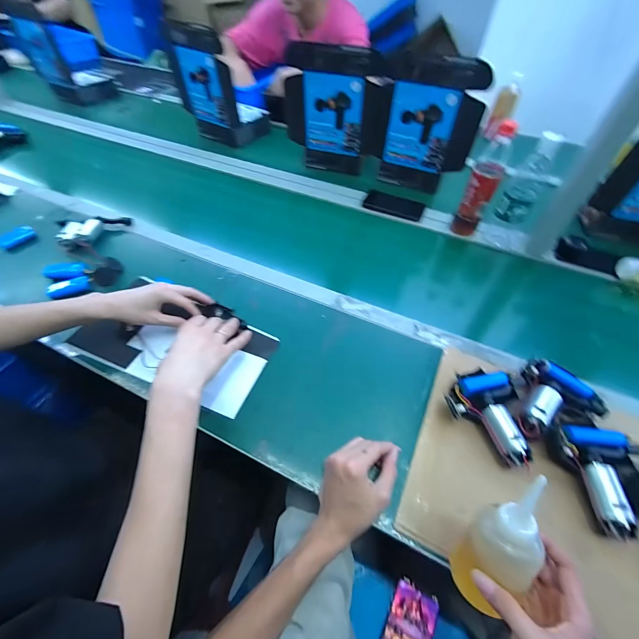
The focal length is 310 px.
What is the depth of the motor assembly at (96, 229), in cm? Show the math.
Edges: (56, 235), (131, 226)
True size ≈ 17.6 cm
Size in pixels = √((131 - 56)² + (235 - 226)²) = 76 px
Depth = focal length · true size / size in pixels = 310 · 17.6 / 76 = 71.8 cm
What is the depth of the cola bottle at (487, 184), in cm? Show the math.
Edges: (513, 120), (456, 235)
True size ≈ 27.8 cm
Size in pixels = √((513 - 456)² + (235 - 120)²) = 128 px
Depth = focal length · true size / size in pixels = 310 · 27.8 / 128 = 67.3 cm
